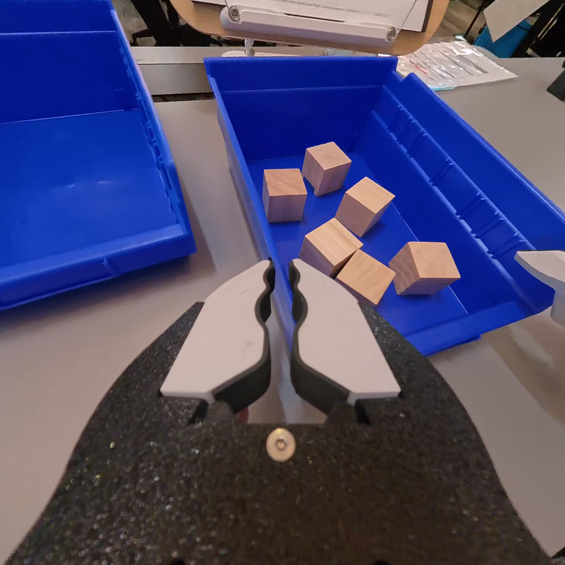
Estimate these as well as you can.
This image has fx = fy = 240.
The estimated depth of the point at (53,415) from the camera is 6.6 inches.
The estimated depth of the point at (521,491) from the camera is 6.9 inches.
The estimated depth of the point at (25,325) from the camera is 7.5 inches.
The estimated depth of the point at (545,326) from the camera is 9.6 inches.
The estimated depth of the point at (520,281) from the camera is 7.6 inches.
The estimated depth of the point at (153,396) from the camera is 2.4 inches.
